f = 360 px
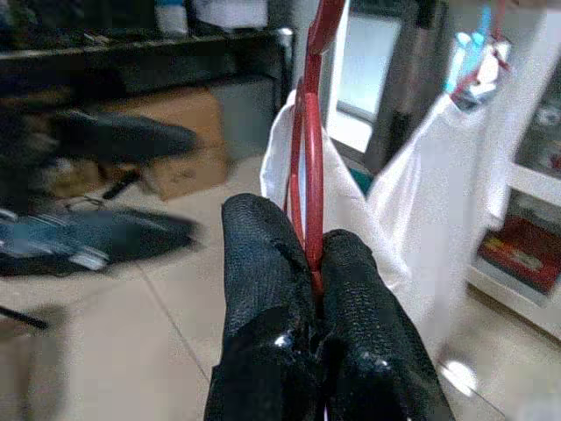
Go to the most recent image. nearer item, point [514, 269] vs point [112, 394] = point [112, 394]
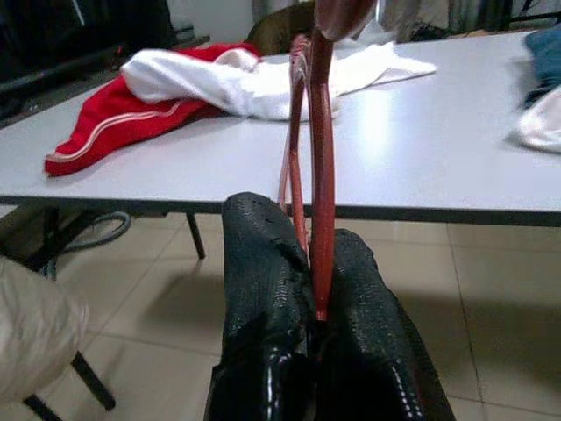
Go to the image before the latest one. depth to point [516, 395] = 87.7 cm
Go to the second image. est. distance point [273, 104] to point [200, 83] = 10.9 cm
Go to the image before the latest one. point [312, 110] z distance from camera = 8.8 cm
